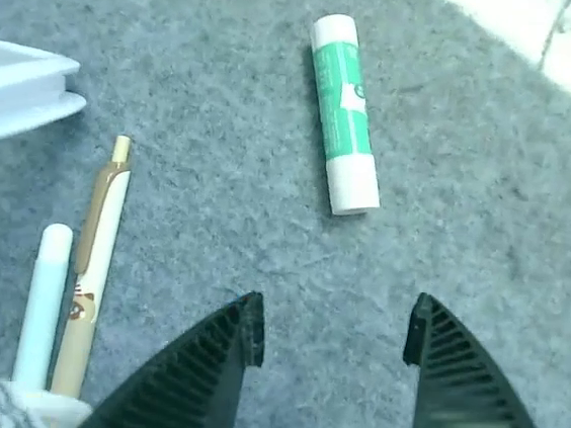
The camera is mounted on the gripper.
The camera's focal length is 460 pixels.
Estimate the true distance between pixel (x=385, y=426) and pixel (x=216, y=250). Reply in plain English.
From pixel (x=385, y=426) to pixel (x=216, y=250) it is 9.9 cm.
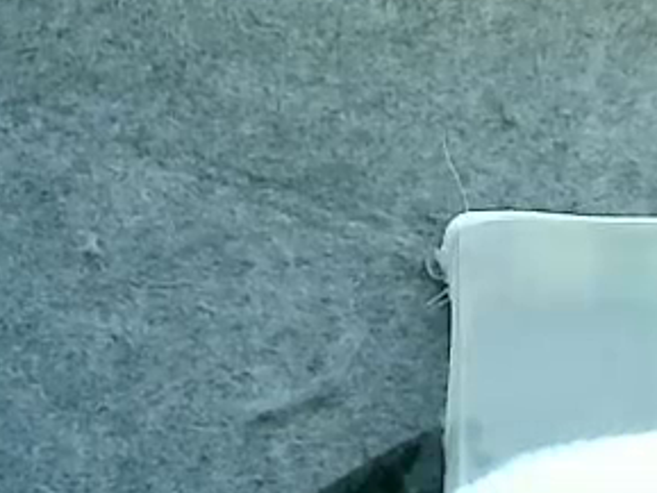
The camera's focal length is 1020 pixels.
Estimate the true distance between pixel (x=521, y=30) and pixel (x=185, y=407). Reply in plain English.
From pixel (x=521, y=30) to pixel (x=185, y=407) it is 14.7 cm.
